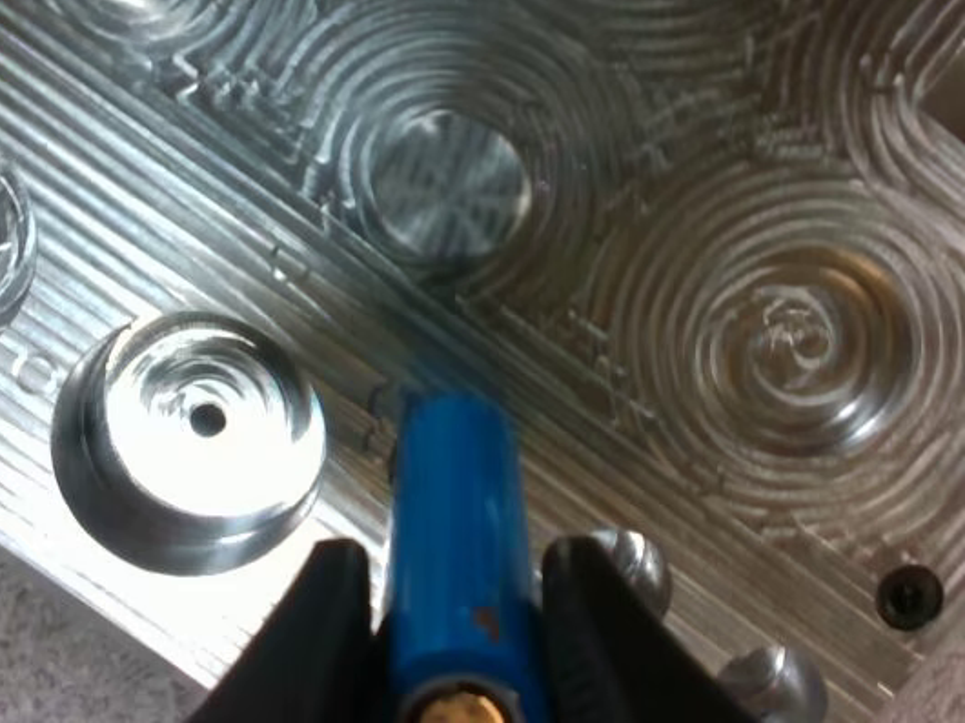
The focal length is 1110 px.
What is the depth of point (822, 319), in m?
0.168
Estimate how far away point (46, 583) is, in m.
0.175
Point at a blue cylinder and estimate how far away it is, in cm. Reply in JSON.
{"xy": [465, 618], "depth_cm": 10.3}
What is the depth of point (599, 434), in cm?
16.9
